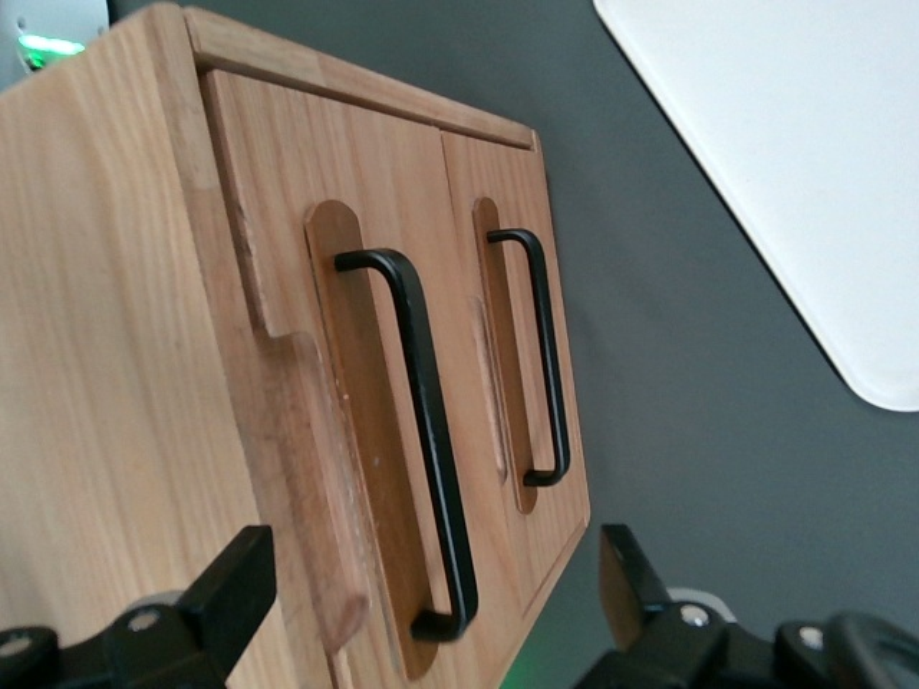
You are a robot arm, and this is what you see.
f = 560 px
Query: the handle seen at (432, 625) less than 7.1 inches from the end effector fingertips
Reply YES or NO.
Result: YES
